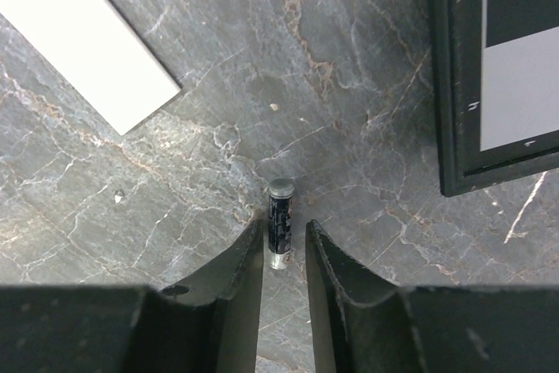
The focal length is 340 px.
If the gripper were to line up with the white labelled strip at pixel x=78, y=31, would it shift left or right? Left
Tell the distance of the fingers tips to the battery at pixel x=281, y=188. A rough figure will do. 2 centimeters
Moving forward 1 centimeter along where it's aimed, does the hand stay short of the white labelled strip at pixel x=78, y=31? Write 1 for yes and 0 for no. 1
